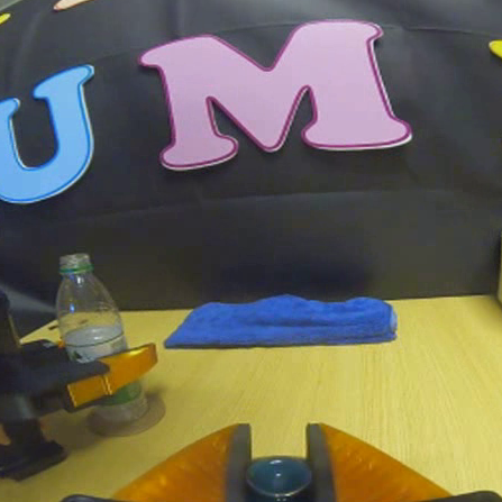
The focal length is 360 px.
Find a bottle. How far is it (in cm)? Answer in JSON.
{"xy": [91, 326], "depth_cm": 30.1}
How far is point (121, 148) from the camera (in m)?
0.502
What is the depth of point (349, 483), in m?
0.091
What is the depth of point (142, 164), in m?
0.515
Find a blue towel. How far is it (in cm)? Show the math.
Pixel: (286, 320)
Edges: (181, 323), (396, 318)
Size in pixels = sqrt((396 - 181)^2 + (323 - 318)^2) = 215 px
Physical size: about 33.9 cm
Distance = focal length * physical size / size in pixels = 360 * 33.9 / 215 = 56.8 cm
